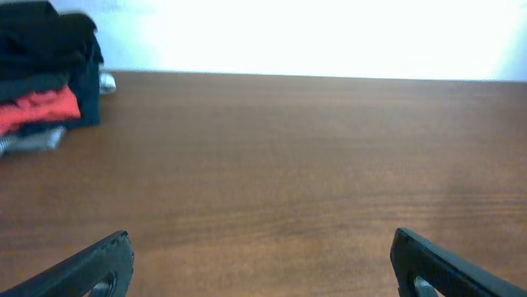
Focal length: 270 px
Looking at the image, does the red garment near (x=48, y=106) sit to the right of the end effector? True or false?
false
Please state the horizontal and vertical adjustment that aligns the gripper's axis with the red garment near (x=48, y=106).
left 10.9 inches, then down 1.1 inches
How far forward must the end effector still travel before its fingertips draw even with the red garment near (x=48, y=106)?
10.2 inches
